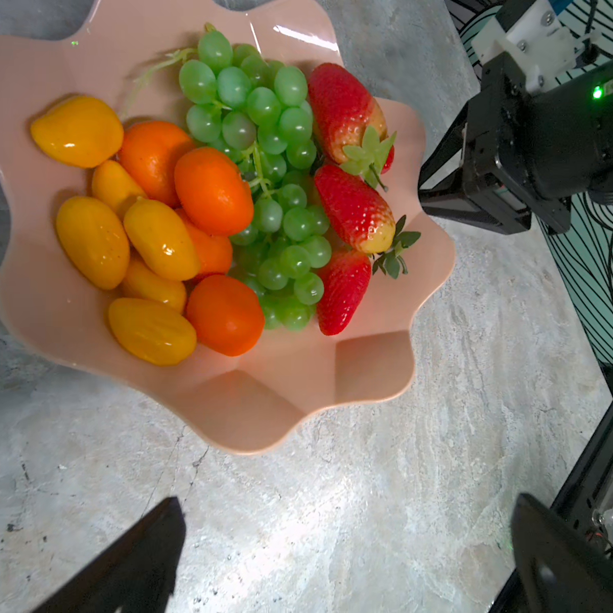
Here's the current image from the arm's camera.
Prompt: How deep is the fruit bowl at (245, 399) relative to the fingertips, in the gripper's pointing direction?
[1] 8 cm [2] 3 cm [3] 5 cm [4] 2 cm
Response: 1

